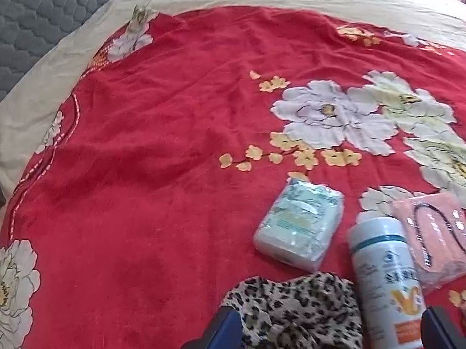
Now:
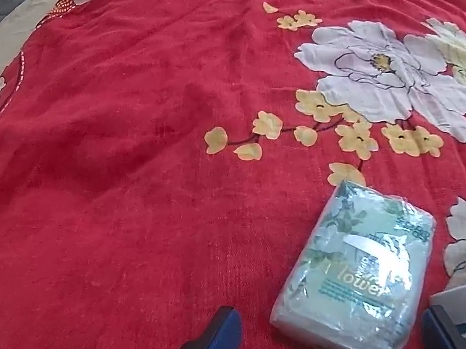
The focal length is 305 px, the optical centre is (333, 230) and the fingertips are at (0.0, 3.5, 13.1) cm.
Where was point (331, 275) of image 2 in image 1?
[283, 218]
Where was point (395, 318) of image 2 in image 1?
[315, 237]
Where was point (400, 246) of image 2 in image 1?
[319, 205]
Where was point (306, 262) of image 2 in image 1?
[270, 213]
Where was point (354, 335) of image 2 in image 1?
[293, 245]
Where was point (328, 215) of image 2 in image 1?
[283, 193]
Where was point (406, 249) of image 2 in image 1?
[322, 206]
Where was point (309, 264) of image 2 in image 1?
[272, 213]
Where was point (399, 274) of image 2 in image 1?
[318, 217]
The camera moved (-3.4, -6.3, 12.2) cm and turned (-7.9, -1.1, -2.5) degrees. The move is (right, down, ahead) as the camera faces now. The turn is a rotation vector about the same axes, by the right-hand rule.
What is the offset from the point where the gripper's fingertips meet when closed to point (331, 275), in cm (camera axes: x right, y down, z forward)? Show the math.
Match in image 1: (283, 218)
Lens distortion: small
With the camera's turn undone = (283, 218) rotated by (7.9, 1.1, 2.5) degrees = (290, 173)
Shift in y = 173 - 275 = -102 px
Pixels from centre = 173 - 230 = -57 px
Depth = (focal length × move down - pixels from centre × move ahead) / shift = (305 × (-6.3) - (-57) × 12.2) / (-102) = (-1921.5 - (-695.4)) / (-102) = -1226.1 / (-102) = 12.0 cm
Right of the camera = (x - centre x) × depth / focal length = (331 - 333) × 12.0 / 305 = -0.1 cm
Down from the camera = (y - centre y) × depth / focal length = (275 - 230) × 12.0 / 305 = 1.8 cm
Offset = (right, down, depth) - fingertips = (-0.1, 1.8, 12.0) - (0.0, 3.5, 13.1) = (-0.1, -1.7, -1.1) cm
Would the fingertips close on that exact spot? no
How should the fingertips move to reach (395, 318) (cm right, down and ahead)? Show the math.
Match in image 1: (315, 237)
Lens distortion: small
With the camera's turn undone = (315, 237) rotated by (7.9, 1.1, 2.5) degrees = (321, 194)
Shift in y = 194 - 318 = -124 px
Pixels from centre = 194 - 230 = -36 px
Depth = (focal length × move down - pixels from centre × move ahead) / shift = (305 × (-6.3) - (-36) × 12.2) / (-124) = (-1921.5 - (-439.2)) / (-124) = -1482.3 / (-124) = 12.0 cm
Right of the camera ≈ 2.5 cm
Down from the camera ≈ 3.6 cm
Offset = (right, down, depth) - fingertips = (2.5, 3.6, 12.0) - (0.0, 3.5, 13.1) = (2.5, 0.1, -1.1) cm
Would the fingertips close on that exact spot? maybe
